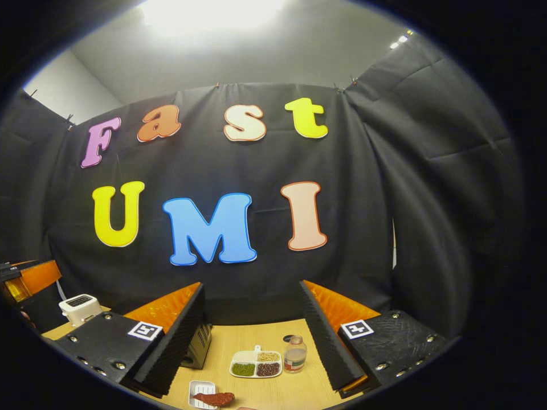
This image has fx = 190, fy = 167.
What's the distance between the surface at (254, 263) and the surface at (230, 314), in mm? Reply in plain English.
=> The estimated distance from the surface at (230, 314) to the surface at (254, 263) is 282 millimetres.
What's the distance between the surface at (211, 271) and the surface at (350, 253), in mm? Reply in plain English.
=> The estimated distance from the surface at (350, 253) to the surface at (211, 271) is 592 millimetres.
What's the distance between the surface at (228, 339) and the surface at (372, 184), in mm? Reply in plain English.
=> The estimated distance from the surface at (372, 184) to the surface at (228, 339) is 962 millimetres.
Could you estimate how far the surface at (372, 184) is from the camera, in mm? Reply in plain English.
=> Judging by eye, the surface at (372, 184) is 753 millimetres from the camera.
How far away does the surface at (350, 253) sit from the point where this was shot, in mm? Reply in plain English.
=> The distance between the lens and the surface at (350, 253) is 725 millimetres.
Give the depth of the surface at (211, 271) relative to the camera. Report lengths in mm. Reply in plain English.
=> The surface at (211, 271) appears at a camera distance of 642 millimetres.
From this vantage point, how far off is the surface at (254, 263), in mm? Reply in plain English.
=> From the lens, the surface at (254, 263) is about 674 millimetres away.
